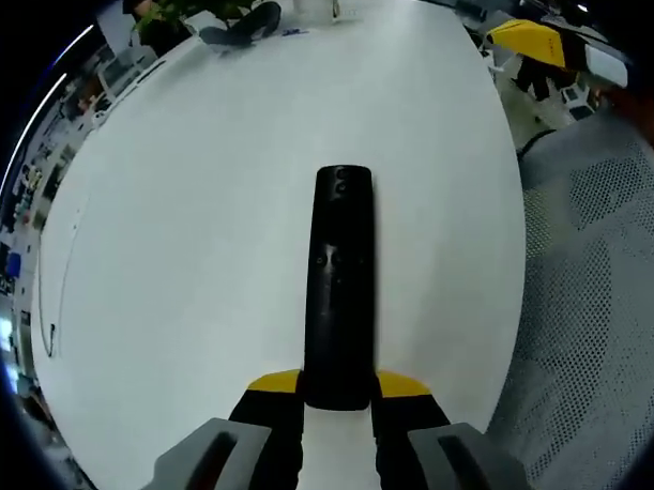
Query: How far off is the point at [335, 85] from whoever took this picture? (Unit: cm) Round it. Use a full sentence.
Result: Looking through the camera, the point at [335, 85] is about 21 centimetres away.
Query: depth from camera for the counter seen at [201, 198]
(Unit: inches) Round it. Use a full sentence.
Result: The counter seen at [201, 198] is at a depth of 7 inches.
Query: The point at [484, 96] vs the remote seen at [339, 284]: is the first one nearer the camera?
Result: No
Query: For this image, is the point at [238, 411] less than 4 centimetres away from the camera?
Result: No
